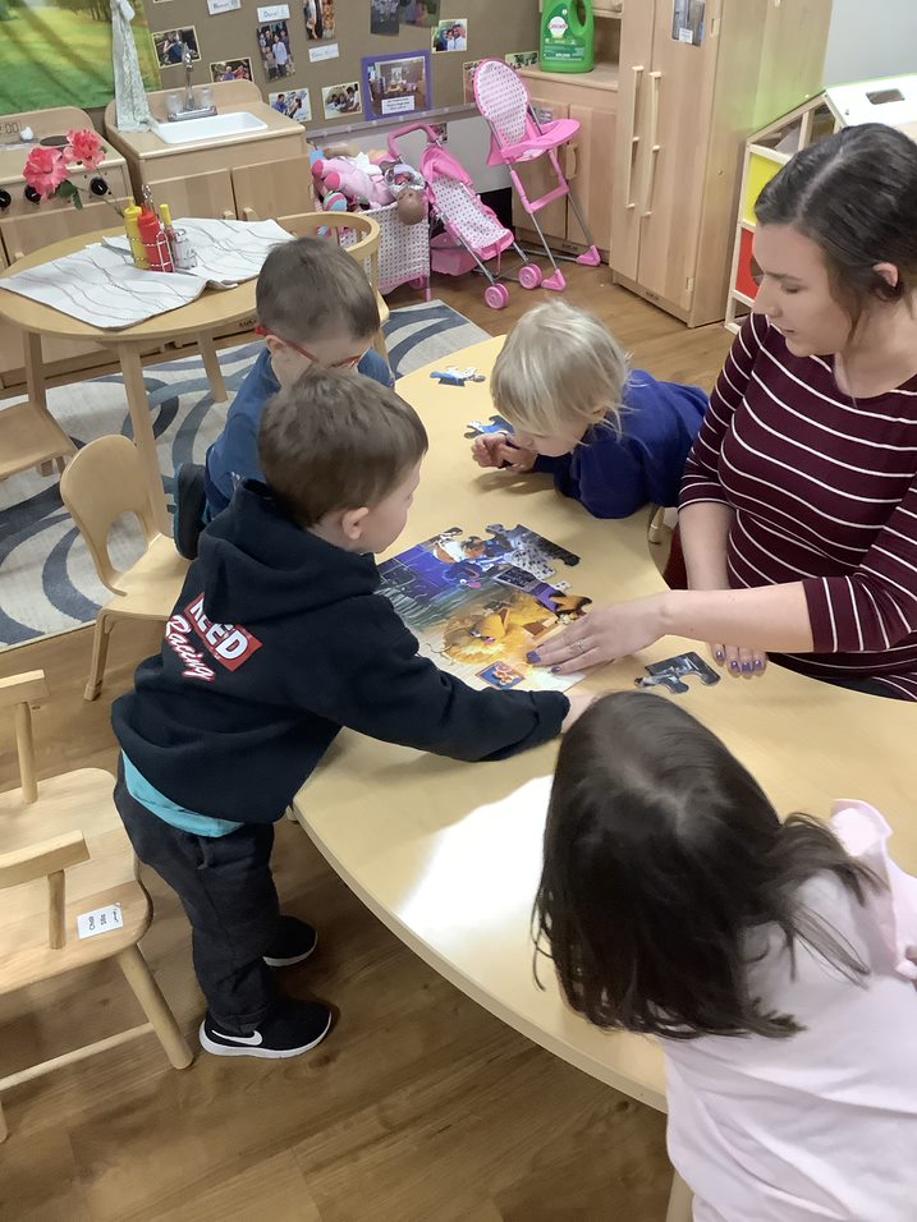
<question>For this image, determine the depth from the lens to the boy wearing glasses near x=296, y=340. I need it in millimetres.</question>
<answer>about 2206 millimetres</answer>
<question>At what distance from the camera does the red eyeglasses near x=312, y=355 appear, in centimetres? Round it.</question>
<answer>about 221 centimetres</answer>
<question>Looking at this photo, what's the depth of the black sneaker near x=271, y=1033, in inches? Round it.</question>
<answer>about 81 inches</answer>
